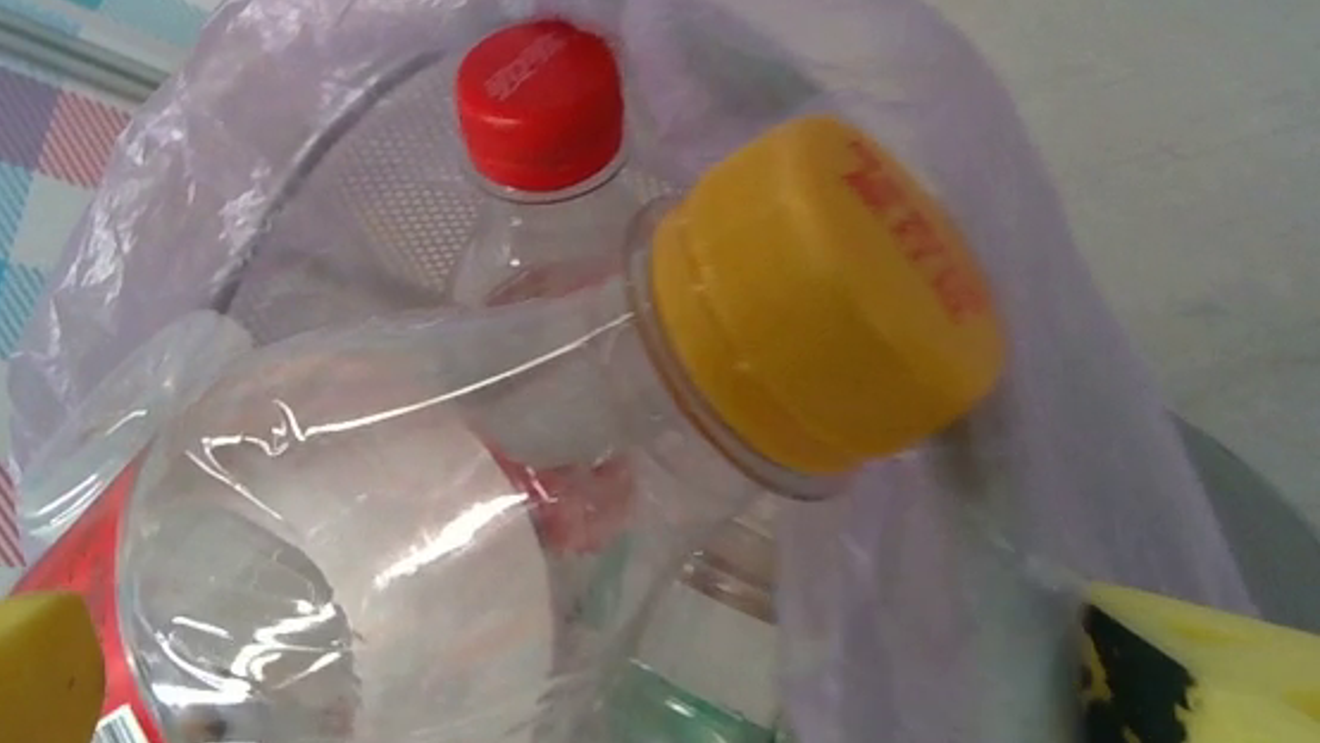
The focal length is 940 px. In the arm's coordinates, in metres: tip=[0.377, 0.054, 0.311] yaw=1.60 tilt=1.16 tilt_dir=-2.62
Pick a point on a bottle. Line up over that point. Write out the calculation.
Bottle: pixel (353, 667)
Spot straight below the gripper: (1311, 719)
Gap right in the image ≈ -0.046 m
Gap up in the image ≈ 0.001 m
Image right, in the arm's axes = (cos(yaw), sin(yaw)) = (cos(1.60), sin(1.60)) = (-0.029, 1.000)
Image up, in the arm's axes = (-sin(yaw), cos(yaw)) = (-1.000, -0.029)
Move = gap right × image right + gap up × image up = -0.046 × (-0.029, 1.000) + 0.001 × (-1.000, -0.029) = (0.000, -0.046) m
New position = tip + move = (0.377, 0.054) + (0.000, -0.046) = (0.377, 0.008) m
Length of the move = √(0.000² + (-0.046)²) = 0.046 m
Lined up before the move (within 0.02 m)? 0.046 ≥ 0.02, so no
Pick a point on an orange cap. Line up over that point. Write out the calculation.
Orange cap: pixel (825, 306)
Spot straight below the gripper: (1311, 719)
Gap right in the image ≈ 0.027 m (measured in the arm's xy plane; from this camera angle, the point appears left of the landing spot)
Gap up in the image ≈ 0.032 m
Image right, in the arm's axes = (cos(yaw), sin(yaw)) = (cos(1.60), sin(1.60)) = (-0.029, 1.000)
Image up, in the arm's axes = (-sin(yaw), cos(yaw)) = (-1.000, -0.029)
Move = gap right × image right + gap up × image up = 0.027 × (-0.029, 1.000) + 0.032 × (-1.000, -0.029) = (-0.033, 0.026) m
New position = tip + move = (0.377, 0.054) + (-0.033, 0.026) = (0.344, 0.080) m
Length of the move = √((-0.033)² + 0.026²) = 0.042 m
Lined up before the move (within 0.02 m)? 0.042 ≥ 0.02, so no
